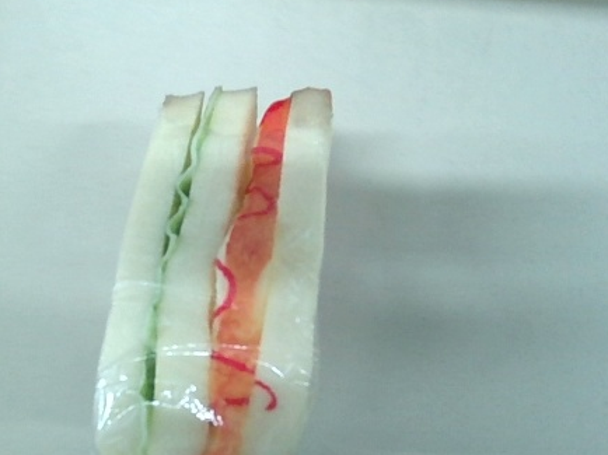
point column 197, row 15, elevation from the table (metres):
0.000
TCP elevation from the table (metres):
0.095
